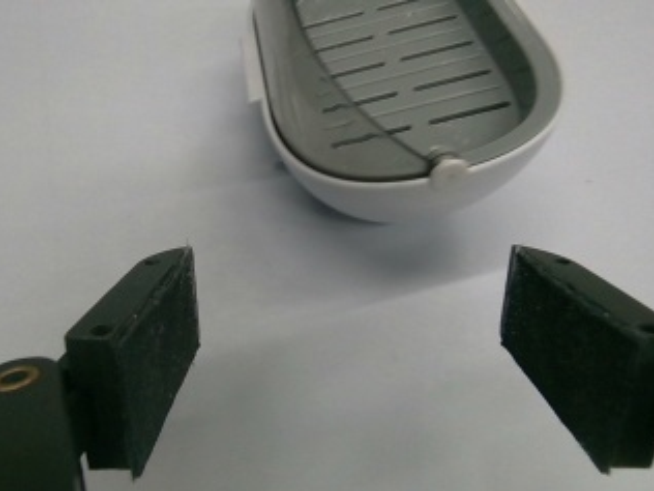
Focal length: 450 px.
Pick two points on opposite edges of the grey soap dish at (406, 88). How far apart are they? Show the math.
Physical size: about 8.6 cm
Edge pixels: (263, 110), (555, 110)
Size in the image = 555 - 263 = 292 px
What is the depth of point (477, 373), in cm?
13.7
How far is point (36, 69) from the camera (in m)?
0.191
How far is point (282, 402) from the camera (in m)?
0.127
